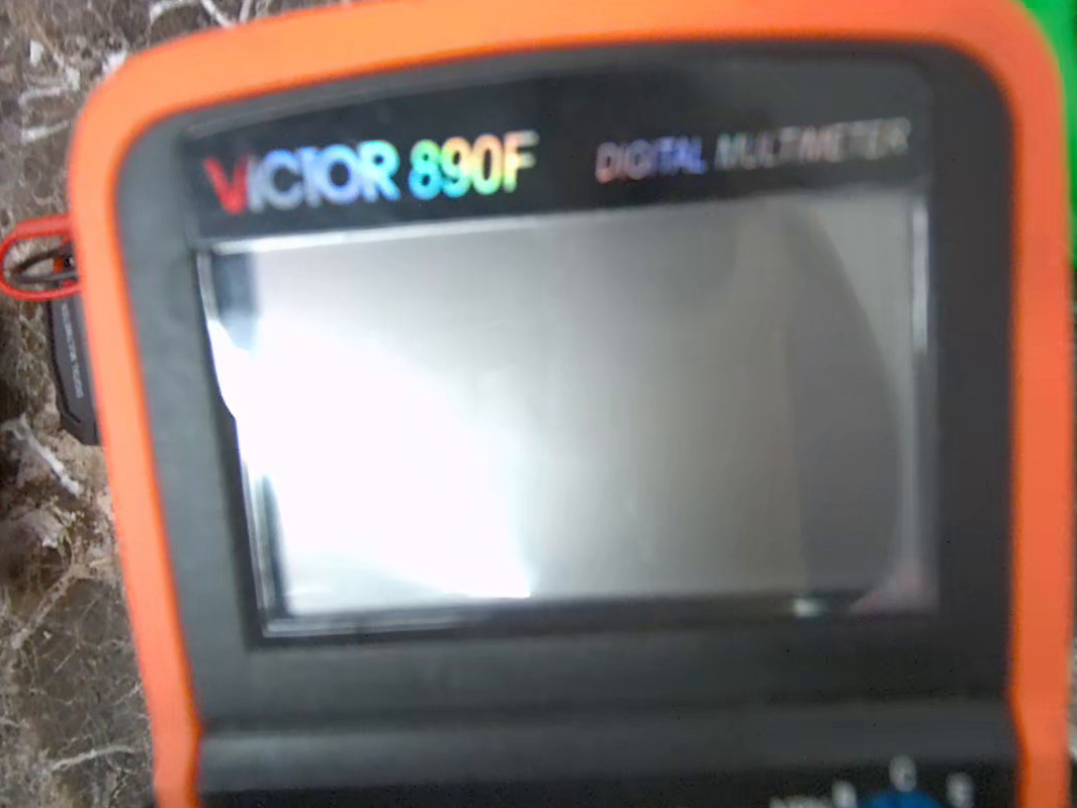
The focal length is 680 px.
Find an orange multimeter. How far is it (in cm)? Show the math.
Position in the image: (572, 387)
Edges: (104, 446), (1073, 446)
Size in pixels = 1073 − 104 = 969 px
Real size ≈ 8.1 cm
Depth = focal length × real size ÷ size in pixels = 680 × 8.1 ÷ 969 = 5.7 cm
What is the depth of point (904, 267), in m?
0.054
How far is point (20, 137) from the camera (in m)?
0.295
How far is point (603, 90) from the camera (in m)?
0.053
